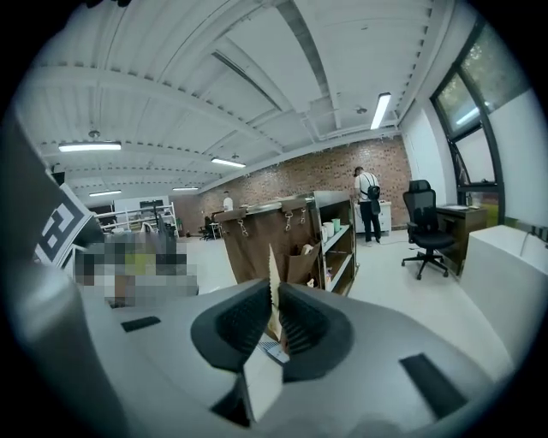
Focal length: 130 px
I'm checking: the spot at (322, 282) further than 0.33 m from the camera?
yes
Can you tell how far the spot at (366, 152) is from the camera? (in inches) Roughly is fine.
107 in
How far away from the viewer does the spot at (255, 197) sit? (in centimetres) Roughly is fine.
488 cm
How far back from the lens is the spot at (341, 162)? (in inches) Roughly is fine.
122 in
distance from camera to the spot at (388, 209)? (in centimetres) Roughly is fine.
229 cm
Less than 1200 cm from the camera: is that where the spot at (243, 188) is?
yes
